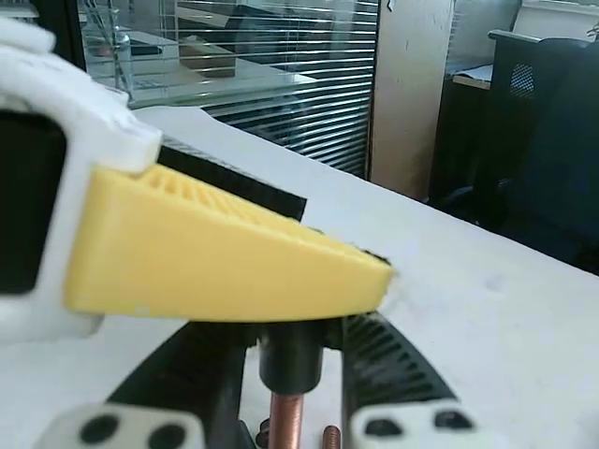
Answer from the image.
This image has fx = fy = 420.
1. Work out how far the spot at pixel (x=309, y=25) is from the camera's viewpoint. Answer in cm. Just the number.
104.9
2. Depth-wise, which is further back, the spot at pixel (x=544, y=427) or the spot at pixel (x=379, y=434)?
spot at pixel (x=544, y=427)
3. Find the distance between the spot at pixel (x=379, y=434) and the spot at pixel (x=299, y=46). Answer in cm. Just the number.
108.9
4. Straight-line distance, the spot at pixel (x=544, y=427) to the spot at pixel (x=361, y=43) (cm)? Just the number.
111.3
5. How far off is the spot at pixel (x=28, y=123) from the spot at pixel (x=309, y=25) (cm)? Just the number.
109.2
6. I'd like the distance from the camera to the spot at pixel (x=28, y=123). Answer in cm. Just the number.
6.9
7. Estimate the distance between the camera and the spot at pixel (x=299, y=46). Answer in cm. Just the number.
105.0
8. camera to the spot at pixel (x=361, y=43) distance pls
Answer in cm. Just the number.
117.2
